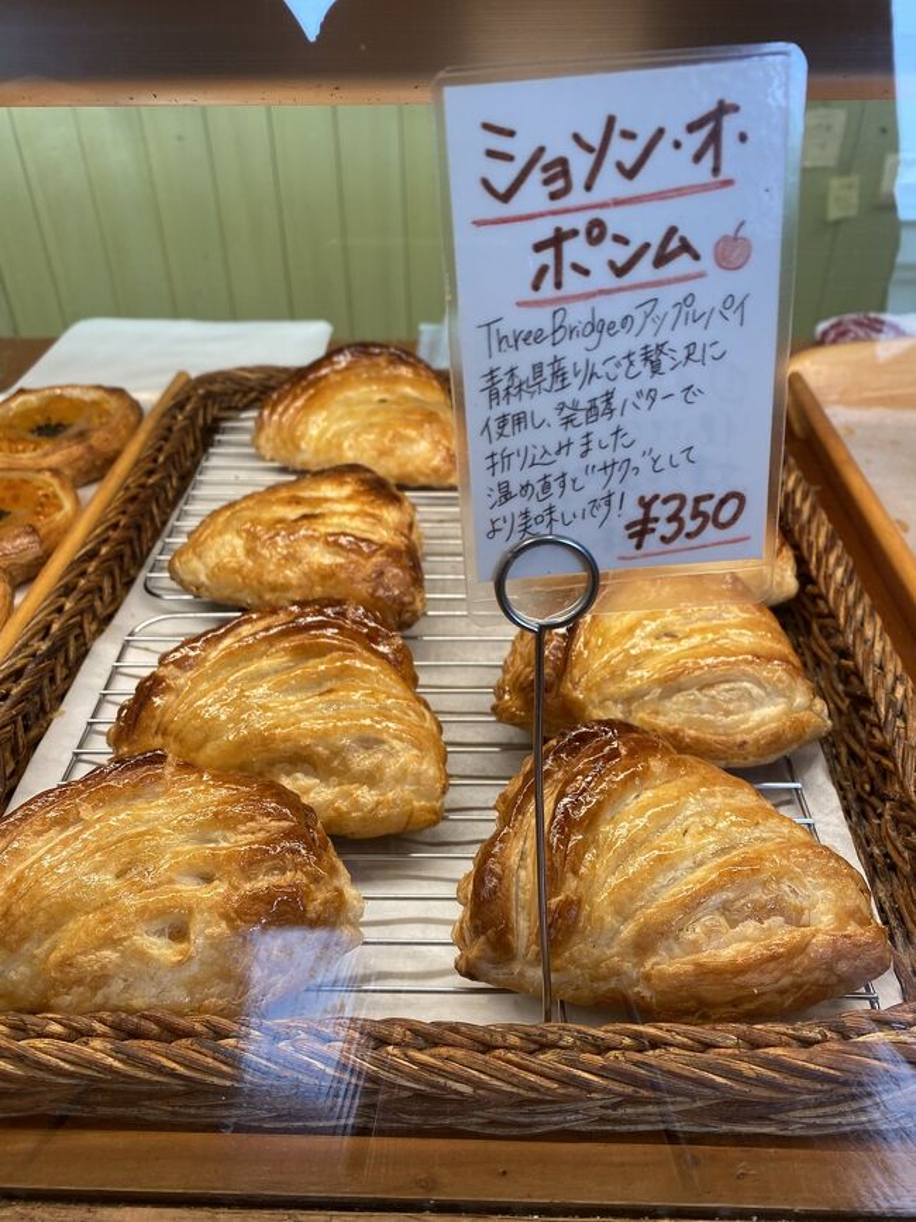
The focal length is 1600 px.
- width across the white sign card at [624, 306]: 0.08 metres.
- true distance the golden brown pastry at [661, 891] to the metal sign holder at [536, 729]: 0.06 metres.
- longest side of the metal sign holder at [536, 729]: 0.13 metres.
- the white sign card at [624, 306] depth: 0.39 metres.
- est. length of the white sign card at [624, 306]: 0.12 metres.
